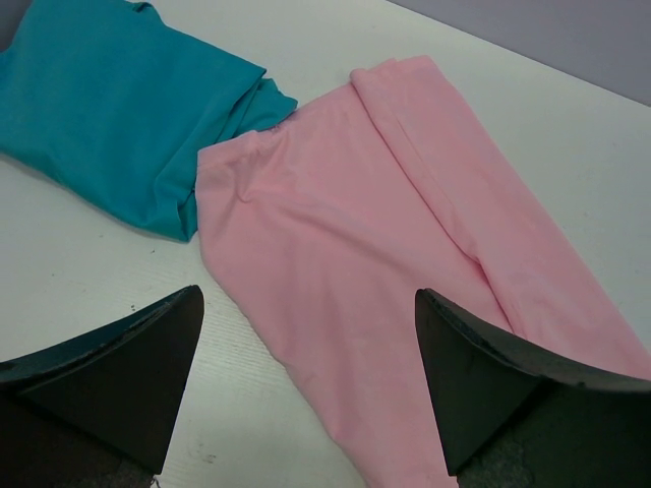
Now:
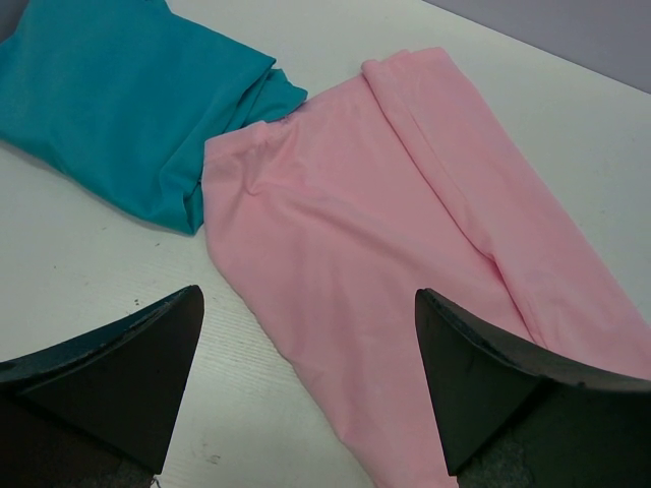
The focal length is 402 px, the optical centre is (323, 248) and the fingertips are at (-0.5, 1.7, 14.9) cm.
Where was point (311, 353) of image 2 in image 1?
[302, 355]
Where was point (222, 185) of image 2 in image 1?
[215, 193]
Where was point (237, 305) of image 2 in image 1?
[231, 309]
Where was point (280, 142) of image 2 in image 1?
[271, 151]
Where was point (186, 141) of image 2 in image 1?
[180, 151]
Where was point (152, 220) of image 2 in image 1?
[147, 228]
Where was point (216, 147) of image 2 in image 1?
[208, 157]
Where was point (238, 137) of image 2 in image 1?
[230, 147]
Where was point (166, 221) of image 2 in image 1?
[161, 228]
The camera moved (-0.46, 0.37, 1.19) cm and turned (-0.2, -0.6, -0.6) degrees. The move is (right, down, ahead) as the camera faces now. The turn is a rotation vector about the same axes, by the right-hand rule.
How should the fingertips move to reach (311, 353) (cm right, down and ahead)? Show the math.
Match in image 1: (302, 355)
Lens distortion: small
With the camera's turn undone = (302, 355) rotated by (0.2, 0.6, 0.6) degrees = (305, 353)
Shift in x = 305 - 311 = -6 px, too small to triangulate
Depth by eye ≈ 33.6 cm
Right of the camera = (x - centre x) × depth / focal length = (311 - 323) × 33.6 / 402 = -1.0 cm
Down from the camera = (y - centre y) × depth / focal length = (353 - 248) × 33.6 / 402 = 8.8 cm
Offset = (right, down, depth) - fingertips = (-1.0, 8.8, 33.6) - (-0.5, 1.7, 14.9) = (-0.5, 7.1, 18.7) cm
Between the fingers? no
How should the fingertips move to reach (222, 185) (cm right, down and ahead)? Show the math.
Match in image 1: (215, 193)
Lens distortion: small
With the camera's turn undone = (215, 193) rotated by (0.2, 0.6, 0.6) degrees = (220, 191)
Shift in y = 191 - 185 = 6 px, too small to triangulate
Depth by eye ≈ 35.4 cm
Right of the camera = (x - centre x) × depth / focal length = (222 - 323) × 35.4 / 402 = -8.9 cm
Down from the camera = (y - centre y) × depth / focal length = (185 - 248) × 35.4 / 402 = -5.5 cm
Offset = (right, down, depth) - fingertips = (-8.9, -5.5, 35.4) - (-0.5, 1.7, 14.9) = (-8.4, -7.2, 20.5) cm
Between the fingers? no
